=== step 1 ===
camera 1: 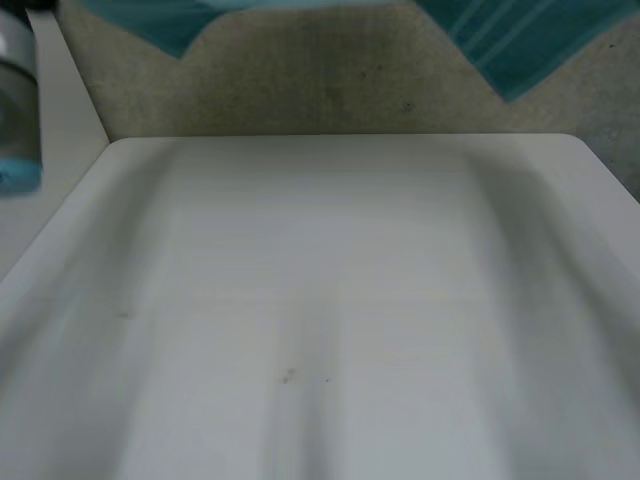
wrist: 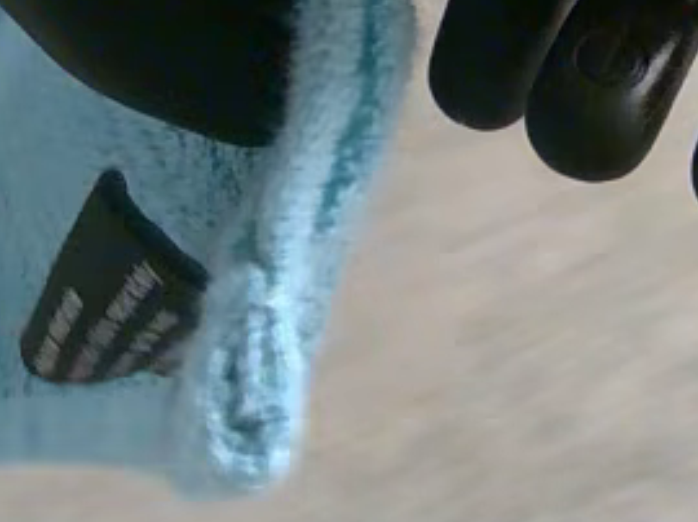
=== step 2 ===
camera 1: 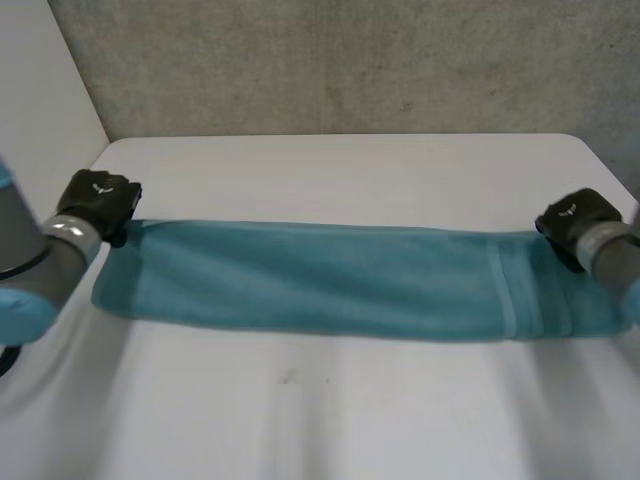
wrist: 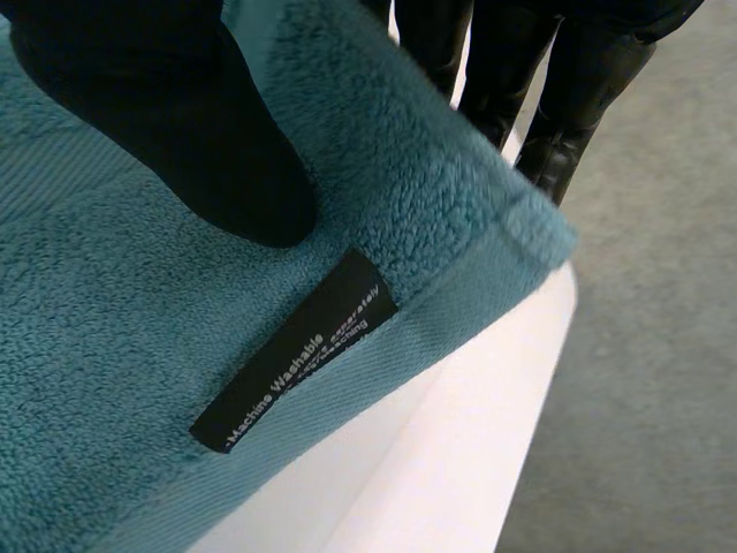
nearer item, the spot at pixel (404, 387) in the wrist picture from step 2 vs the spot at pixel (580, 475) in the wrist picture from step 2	the spot at pixel (404, 387) in the wrist picture from step 2
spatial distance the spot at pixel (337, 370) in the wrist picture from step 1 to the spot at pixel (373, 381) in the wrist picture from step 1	2 cm
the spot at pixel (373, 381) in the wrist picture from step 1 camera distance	62 cm
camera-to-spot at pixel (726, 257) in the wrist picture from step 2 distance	52 cm
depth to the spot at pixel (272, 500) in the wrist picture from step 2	19 cm
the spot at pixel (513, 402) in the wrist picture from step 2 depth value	38 cm
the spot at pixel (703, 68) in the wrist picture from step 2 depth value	46 cm
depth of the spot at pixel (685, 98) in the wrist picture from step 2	48 cm
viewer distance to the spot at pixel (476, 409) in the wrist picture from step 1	64 cm
